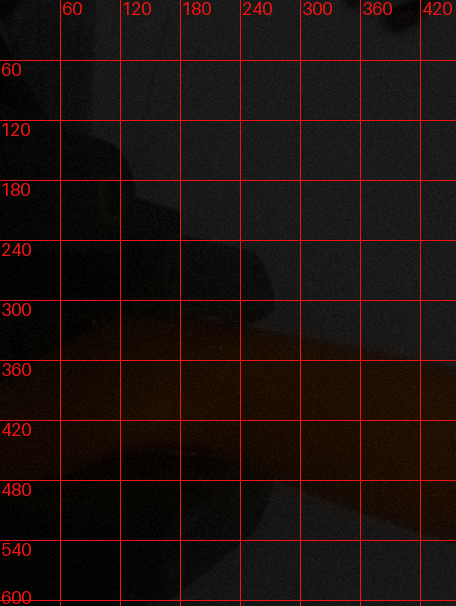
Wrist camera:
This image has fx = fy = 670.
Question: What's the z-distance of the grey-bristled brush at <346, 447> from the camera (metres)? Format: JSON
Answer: {"result_m": 0.081}

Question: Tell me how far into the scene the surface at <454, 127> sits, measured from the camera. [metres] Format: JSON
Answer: {"result_m": 0.205}

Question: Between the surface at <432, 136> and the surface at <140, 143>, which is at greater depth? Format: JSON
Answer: {"result": "surface at <432, 136>"}

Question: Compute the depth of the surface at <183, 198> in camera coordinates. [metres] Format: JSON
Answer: {"result_m": 0.158}

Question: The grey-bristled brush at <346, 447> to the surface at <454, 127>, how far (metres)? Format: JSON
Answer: {"result_m": 0.151}

